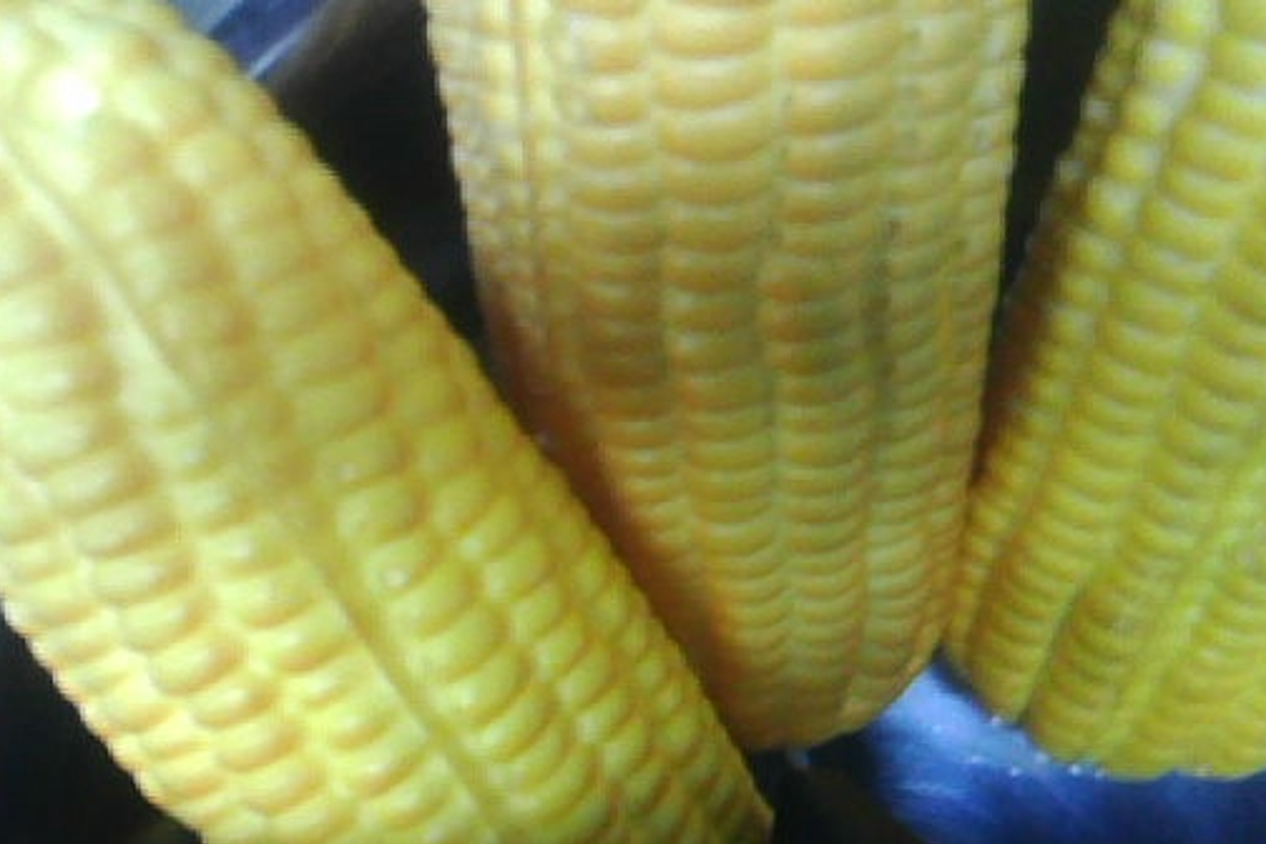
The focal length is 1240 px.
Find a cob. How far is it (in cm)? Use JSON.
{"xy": [254, 503], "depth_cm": 8.6}
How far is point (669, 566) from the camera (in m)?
0.120
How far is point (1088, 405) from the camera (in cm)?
11.7
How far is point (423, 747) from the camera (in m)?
0.093
